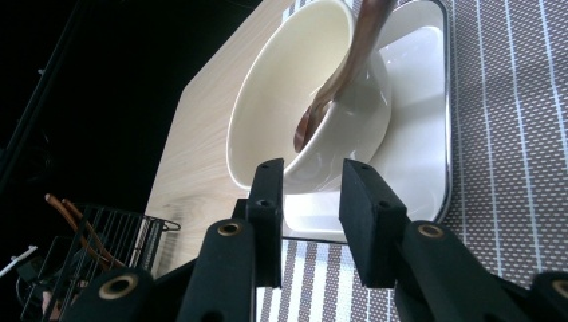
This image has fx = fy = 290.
[INFO] depth offset the bowl at 281,101 relative to the point at 379,134: 6.5 cm
[INFO] foreground pick, the point at 40,273 vs the point at 276,113: the point at 276,113
[INFO] farthest of the point at 206,158 and the point at 373,255: the point at 206,158
[INFO] the point at 540,199 camera depth: 11.6 cm
[INFO] Euclidean the bowl at 281,101–the point at 540,199: 16.7 cm
[INFO] the point at 549,192 observed depth: 11.4 cm
[INFO] point-to-point distance the point at 379,134–the point at 40,273: 59.4 cm
